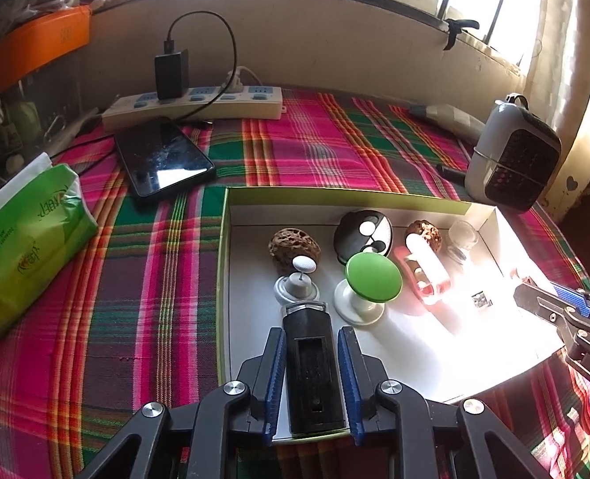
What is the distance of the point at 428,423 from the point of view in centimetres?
5.4

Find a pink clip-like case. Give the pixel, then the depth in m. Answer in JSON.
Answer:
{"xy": [424, 275], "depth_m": 0.168}

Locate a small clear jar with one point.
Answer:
[463,236]

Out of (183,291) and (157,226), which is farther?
(157,226)

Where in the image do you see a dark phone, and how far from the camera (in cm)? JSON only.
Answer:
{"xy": [162, 161], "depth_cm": 23.1}

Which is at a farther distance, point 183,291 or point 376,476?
point 183,291

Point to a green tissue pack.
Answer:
(24, 240)

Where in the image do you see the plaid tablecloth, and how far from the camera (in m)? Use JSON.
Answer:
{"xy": [89, 319], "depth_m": 0.132}

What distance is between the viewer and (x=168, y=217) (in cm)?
19.5

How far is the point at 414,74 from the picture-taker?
0.44 metres

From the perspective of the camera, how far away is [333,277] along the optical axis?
0.573ft

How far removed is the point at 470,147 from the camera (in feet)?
1.31

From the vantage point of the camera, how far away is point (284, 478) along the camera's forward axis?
93 mm

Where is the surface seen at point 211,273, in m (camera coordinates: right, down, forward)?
(-0.053, 0.021, 0.167)

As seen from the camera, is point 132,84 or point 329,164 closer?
point 329,164

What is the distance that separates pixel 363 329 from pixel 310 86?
45.9cm

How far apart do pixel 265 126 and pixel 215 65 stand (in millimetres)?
219

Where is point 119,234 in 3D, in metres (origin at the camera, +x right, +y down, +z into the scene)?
(-0.135, -0.007, 0.179)

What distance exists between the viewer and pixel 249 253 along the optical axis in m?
0.18

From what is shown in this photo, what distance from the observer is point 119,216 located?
0.625 feet

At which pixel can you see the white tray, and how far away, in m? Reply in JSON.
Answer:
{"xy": [253, 212], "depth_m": 0.187}

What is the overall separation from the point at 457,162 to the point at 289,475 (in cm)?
42.0

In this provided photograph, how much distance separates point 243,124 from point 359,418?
1.054 feet
